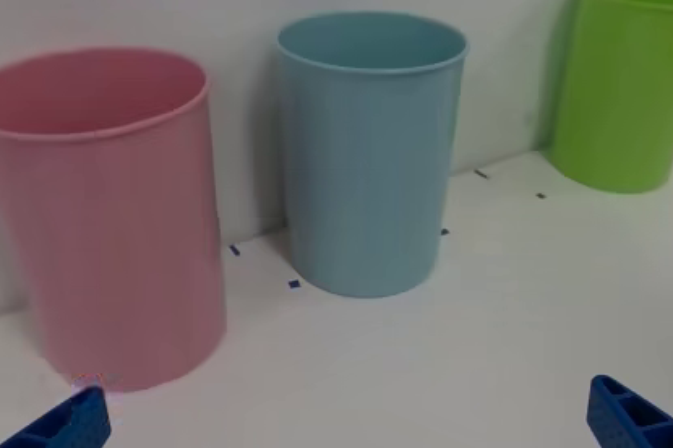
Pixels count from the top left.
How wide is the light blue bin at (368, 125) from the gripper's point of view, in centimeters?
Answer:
15
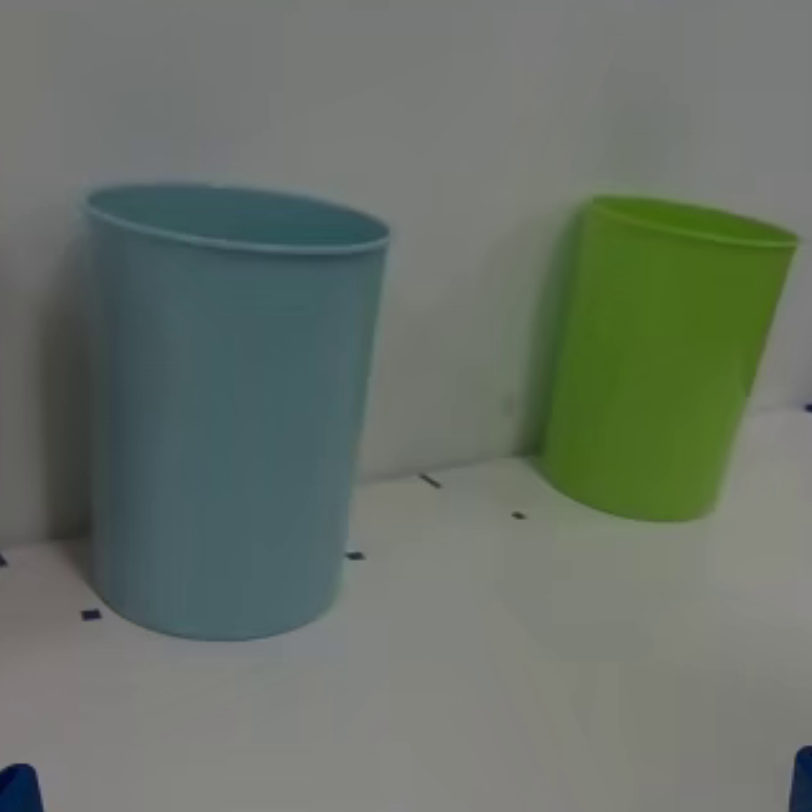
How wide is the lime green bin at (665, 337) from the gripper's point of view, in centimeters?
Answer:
15
